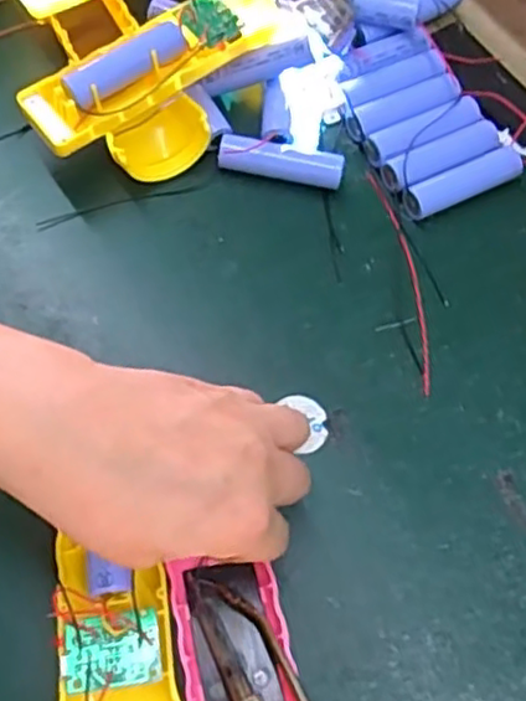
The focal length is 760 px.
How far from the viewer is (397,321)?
14.89 inches

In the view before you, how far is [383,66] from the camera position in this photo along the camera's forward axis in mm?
417

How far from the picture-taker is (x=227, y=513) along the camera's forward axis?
0.830 ft

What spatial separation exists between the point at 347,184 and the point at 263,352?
107 millimetres

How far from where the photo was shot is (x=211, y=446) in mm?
257

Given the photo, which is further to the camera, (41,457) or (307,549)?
(307,549)

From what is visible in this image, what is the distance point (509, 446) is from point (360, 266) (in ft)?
0.367

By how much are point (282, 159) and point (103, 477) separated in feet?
0.706

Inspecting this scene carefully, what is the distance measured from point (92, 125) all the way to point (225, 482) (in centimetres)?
19.9

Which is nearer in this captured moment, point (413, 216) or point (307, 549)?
point (307, 549)

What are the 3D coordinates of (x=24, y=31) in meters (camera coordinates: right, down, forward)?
(-0.140, -0.187, 0.427)

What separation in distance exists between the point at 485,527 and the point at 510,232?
6.08 inches

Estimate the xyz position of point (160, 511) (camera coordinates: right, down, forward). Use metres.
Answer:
(-0.033, 0.051, 0.246)

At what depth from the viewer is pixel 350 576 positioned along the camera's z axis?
13.26 inches

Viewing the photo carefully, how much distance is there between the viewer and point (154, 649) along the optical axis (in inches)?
11.72

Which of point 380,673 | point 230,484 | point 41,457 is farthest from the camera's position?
point 380,673

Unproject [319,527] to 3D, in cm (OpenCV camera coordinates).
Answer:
(2.4, 7.7, 34.3)

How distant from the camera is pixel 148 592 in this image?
0.305 meters

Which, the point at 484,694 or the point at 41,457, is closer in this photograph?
the point at 41,457

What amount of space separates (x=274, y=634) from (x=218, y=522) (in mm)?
81

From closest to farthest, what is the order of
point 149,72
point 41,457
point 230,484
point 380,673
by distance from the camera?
point 41,457 → point 230,484 → point 380,673 → point 149,72

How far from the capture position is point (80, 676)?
289 millimetres

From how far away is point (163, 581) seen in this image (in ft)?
1.015
